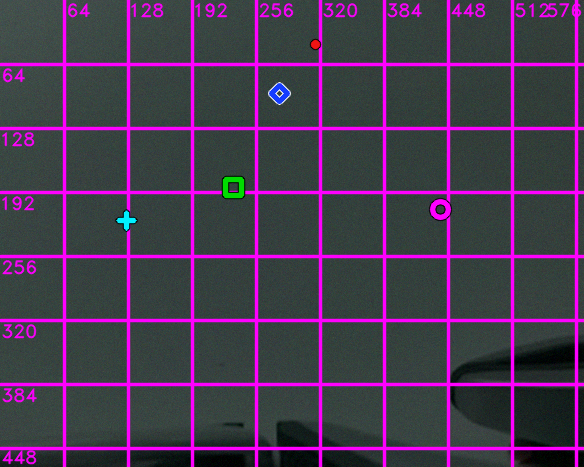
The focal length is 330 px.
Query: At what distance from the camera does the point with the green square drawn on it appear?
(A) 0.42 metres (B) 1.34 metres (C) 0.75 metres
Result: (A)
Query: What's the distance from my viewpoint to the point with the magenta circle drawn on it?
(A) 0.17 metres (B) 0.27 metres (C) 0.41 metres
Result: (C)
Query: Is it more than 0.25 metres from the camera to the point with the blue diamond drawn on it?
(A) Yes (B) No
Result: (A)
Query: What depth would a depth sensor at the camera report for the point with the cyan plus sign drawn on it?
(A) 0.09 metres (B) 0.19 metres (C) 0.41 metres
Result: (C)
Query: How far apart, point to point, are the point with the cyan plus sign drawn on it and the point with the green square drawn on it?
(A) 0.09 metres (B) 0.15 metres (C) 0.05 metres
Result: (B)
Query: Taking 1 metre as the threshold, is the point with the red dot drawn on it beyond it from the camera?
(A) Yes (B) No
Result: (B)
